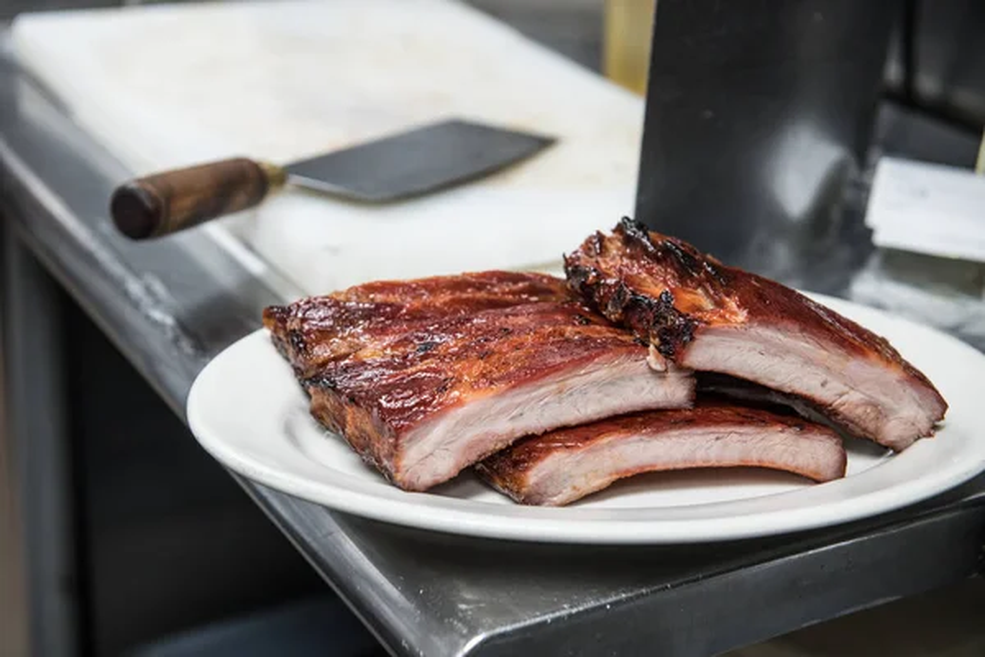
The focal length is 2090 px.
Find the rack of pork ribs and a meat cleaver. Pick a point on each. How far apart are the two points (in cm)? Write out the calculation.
Rack of pork ribs: pixel (600, 373), depth ~ 85.8 cm
Meat cleaver: pixel (324, 176), depth ~ 123.8 cm
Difference across the image ~ 18.0 cm
Depth difference = 123.8 - 85.8 = 38.0 cm
Distance = sqrt(difference across the image**2 + depth difference**2) = sqrt(18.0**2 + 38.0**2) = 42.0 cm
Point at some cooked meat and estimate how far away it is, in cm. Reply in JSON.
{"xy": [462, 368], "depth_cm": 85.9}
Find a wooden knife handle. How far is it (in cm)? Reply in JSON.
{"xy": [191, 196], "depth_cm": 111.9}
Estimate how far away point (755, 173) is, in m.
1.13
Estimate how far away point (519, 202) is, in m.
1.25
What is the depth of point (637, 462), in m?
0.86
